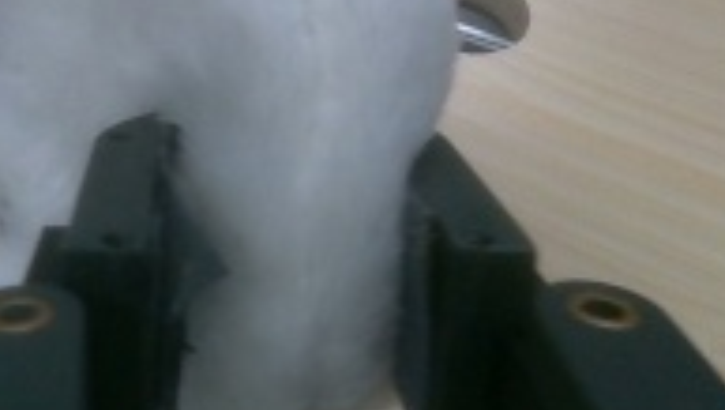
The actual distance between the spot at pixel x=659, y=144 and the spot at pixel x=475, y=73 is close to 6.3 cm.
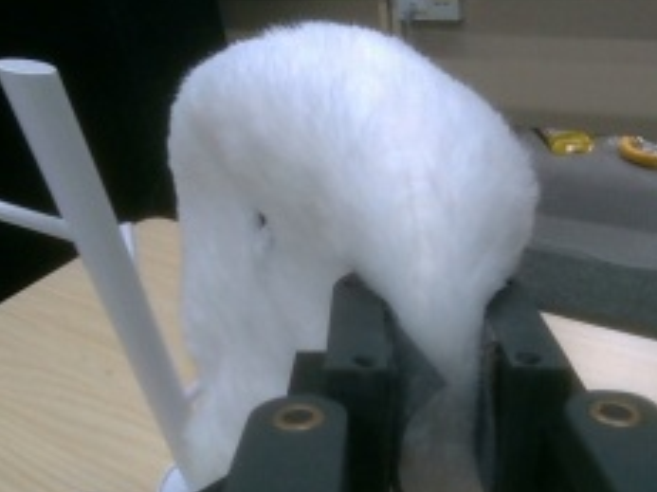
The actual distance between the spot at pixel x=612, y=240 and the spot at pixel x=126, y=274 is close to 166.8 cm.
